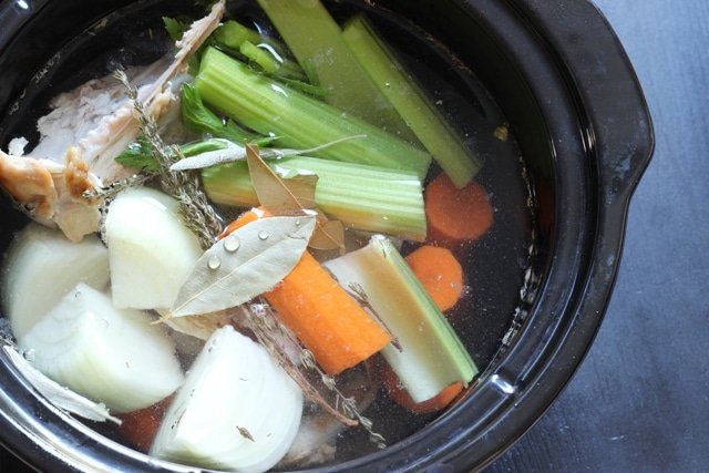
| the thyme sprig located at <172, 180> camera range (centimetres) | 54.9 |
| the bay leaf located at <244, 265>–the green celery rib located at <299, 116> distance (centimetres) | 7.8 |
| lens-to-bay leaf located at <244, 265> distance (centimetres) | 54.4 |
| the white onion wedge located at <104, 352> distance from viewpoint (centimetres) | 54.3 |
